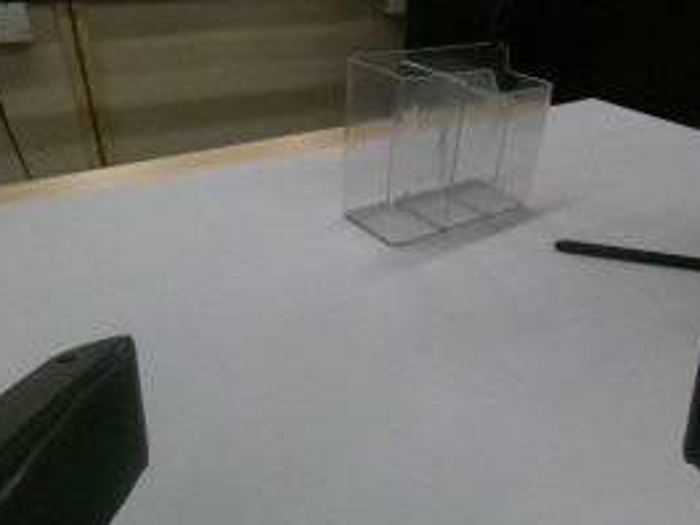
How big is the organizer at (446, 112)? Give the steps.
Physical size ≈ 11.9 cm
Edges: (448, 49), (448, 229)
Size in pixels = 229 - 49 = 180 px
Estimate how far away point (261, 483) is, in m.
0.207
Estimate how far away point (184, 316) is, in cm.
28.8
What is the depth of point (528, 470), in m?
0.217
